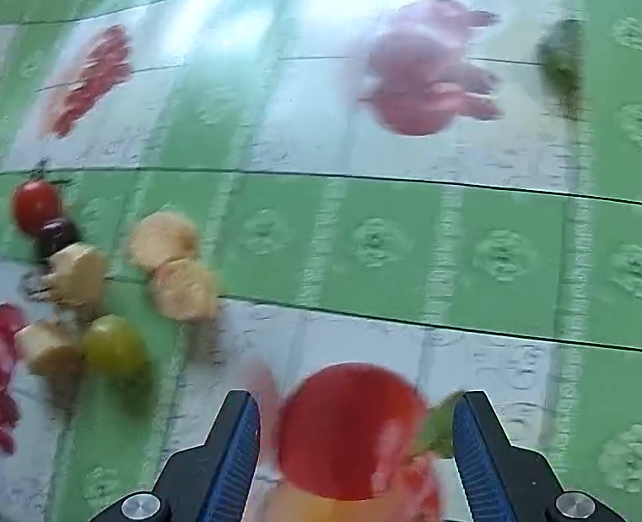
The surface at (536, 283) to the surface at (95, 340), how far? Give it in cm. 17.8 cm.
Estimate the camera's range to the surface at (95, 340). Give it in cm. 20.3 cm.
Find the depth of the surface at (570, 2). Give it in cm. 22.3 cm.
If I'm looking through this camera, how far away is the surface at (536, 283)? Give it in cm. 18.0 cm.
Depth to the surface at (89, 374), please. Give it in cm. 22.5 cm.
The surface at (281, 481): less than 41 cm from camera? Yes.
